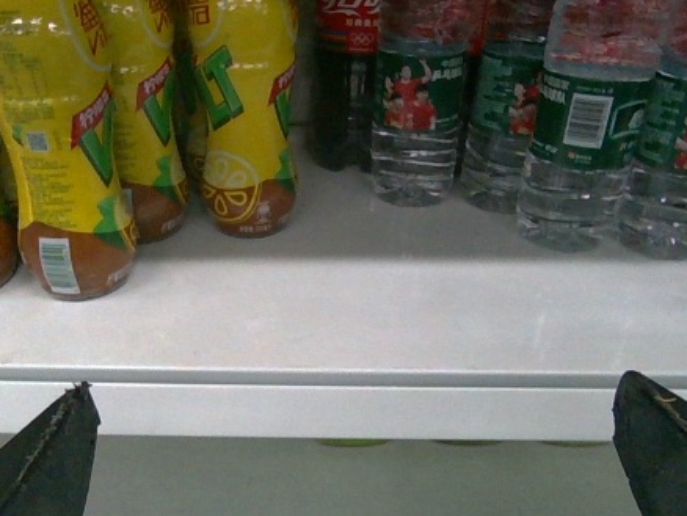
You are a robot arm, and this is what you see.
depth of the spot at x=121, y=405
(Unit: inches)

Around 12.3 in.

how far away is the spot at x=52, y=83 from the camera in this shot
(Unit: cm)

Around 29.8 cm.

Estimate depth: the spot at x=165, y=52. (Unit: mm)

Around 379 mm.

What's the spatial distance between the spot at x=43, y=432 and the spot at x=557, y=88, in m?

Around 0.381 m.

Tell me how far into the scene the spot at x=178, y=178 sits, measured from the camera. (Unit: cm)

Around 42.2 cm.

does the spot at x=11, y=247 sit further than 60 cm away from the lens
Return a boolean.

False

